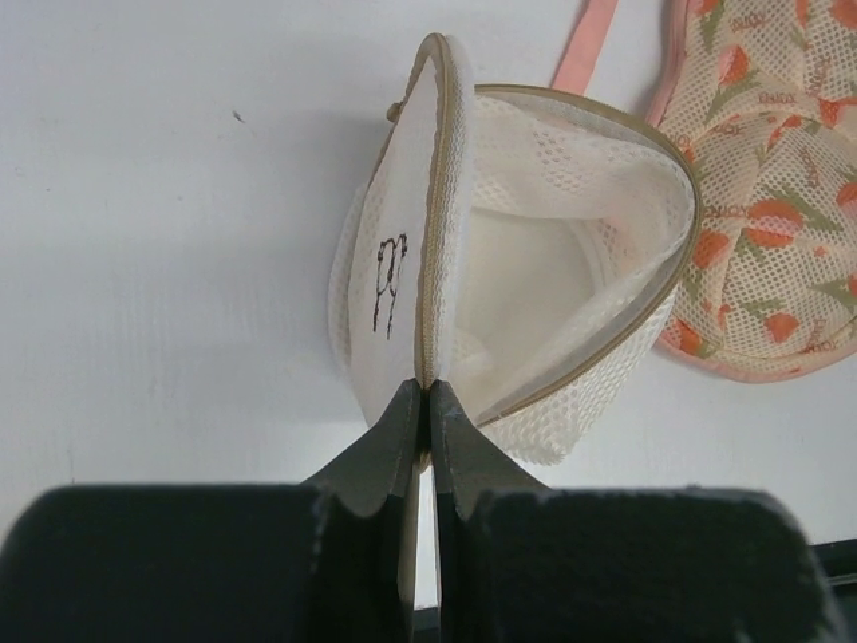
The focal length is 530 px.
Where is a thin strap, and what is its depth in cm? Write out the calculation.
Position in the image: (579, 60)
Endpoints: (571, 38), (601, 50)
Size in the image = sqrt((601 - 571)^2 + (50 - 38)^2) = 32 px
Real size ≈ 1.9 cm
Depth = focal length * real size / size in the image = 530 * 1.9 / 32 = 31.5 cm
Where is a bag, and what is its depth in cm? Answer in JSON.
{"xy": [518, 235], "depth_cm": 27.8}
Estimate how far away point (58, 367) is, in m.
0.254
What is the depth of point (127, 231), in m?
0.259
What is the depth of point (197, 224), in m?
0.266
